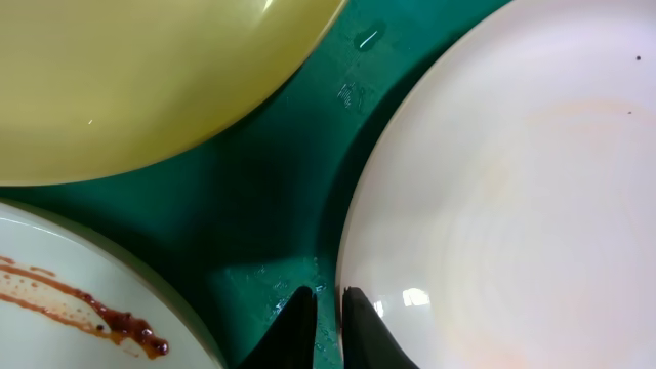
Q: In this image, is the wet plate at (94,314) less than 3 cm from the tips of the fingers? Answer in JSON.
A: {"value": false}
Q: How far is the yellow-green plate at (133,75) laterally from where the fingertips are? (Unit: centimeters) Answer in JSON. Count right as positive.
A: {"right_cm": -5.6}
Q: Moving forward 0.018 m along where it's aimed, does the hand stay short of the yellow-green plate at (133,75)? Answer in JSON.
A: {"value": true}
